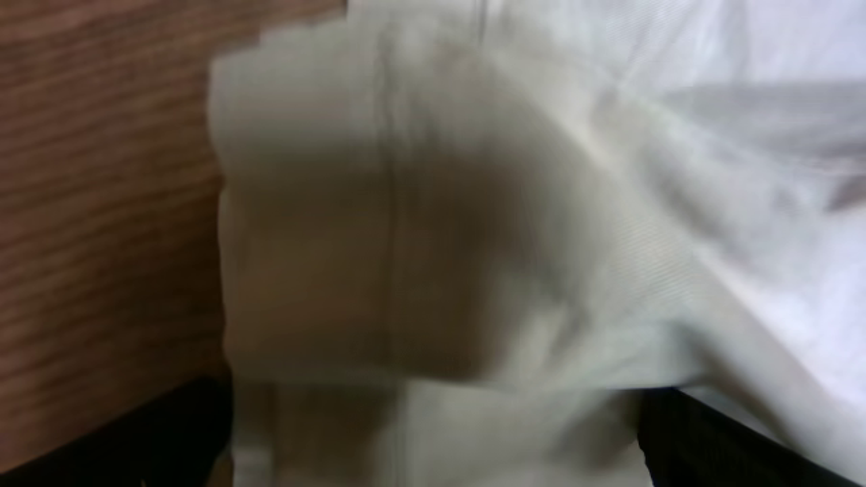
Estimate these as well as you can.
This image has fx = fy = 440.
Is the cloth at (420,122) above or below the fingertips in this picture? Above.
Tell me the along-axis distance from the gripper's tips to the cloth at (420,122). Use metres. 0.025 metres forward.
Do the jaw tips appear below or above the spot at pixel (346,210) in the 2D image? Below.
